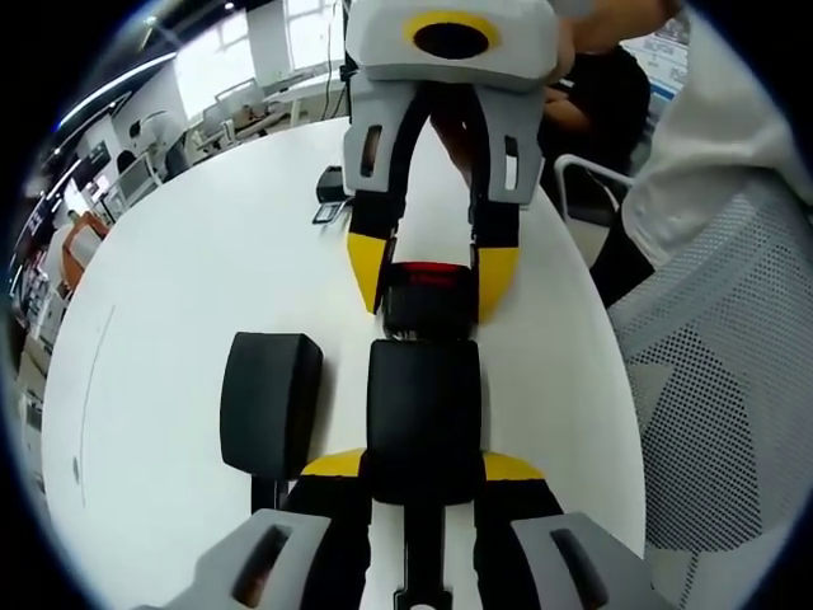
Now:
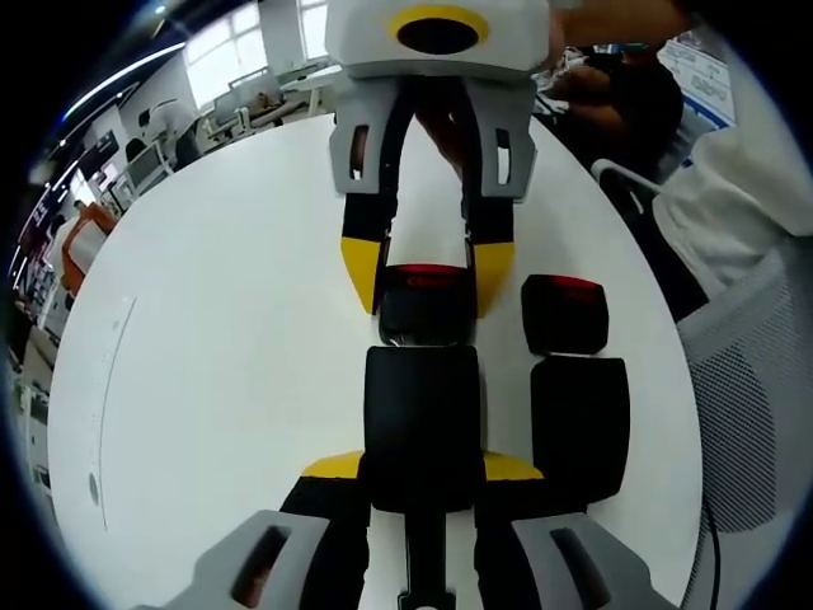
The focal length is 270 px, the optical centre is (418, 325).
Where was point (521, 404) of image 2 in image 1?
hidden
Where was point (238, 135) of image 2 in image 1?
[226, 146]
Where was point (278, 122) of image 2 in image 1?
[263, 133]
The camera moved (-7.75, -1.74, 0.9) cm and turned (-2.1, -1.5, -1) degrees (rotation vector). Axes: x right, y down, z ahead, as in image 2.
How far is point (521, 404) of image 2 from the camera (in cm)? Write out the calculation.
Match in image 1: hidden, so can't triangulate
Depth by eye ~ 13.5 cm
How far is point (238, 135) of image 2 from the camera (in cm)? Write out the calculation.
Match in image 1: (226, 146)
Lens distortion: too large to triangulate
Depth by eye ~ 152.2 cm
